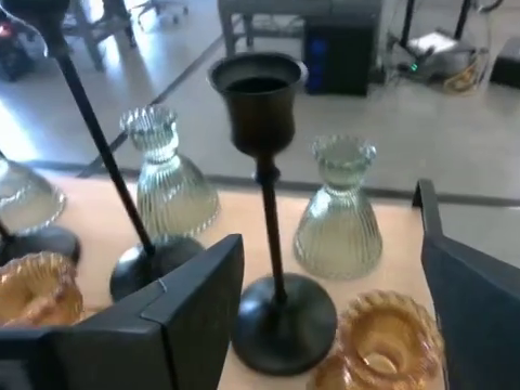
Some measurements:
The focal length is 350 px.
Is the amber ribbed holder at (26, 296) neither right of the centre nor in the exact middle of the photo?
Yes
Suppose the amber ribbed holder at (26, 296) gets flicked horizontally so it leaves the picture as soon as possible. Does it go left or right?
Left
